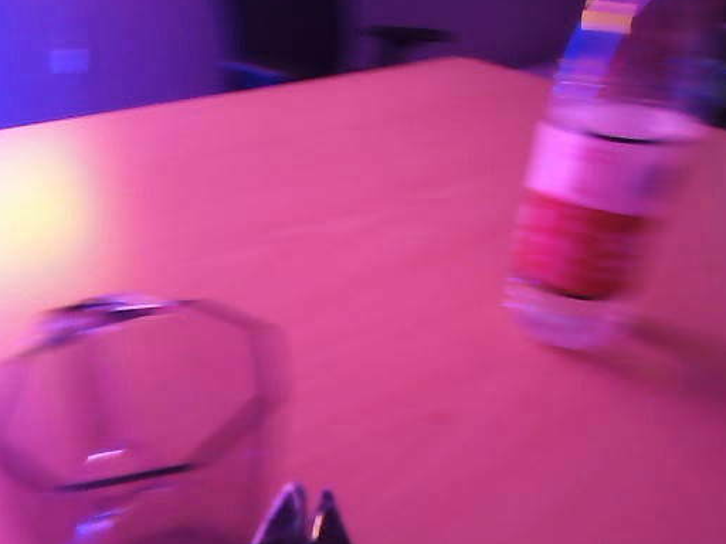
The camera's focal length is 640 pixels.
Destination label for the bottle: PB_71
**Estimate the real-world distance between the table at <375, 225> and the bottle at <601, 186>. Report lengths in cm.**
22.1 cm

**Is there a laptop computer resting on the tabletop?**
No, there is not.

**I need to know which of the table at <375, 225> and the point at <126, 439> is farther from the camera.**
The table

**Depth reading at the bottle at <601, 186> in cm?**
31.5 cm

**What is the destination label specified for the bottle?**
PB_71

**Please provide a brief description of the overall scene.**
The photograph shows a tabletop under vivid pink and purple lighting, with a labelled transparent bottle standing on the right. A clear container with an angular rim is in the lower left, and the pointed tips of a gripper appear at the bottom edge. Dark objects and a purple-blue background are visible beyond the table.

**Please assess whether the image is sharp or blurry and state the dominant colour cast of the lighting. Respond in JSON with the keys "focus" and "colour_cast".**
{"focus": "blurry", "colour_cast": "pink and purple"}

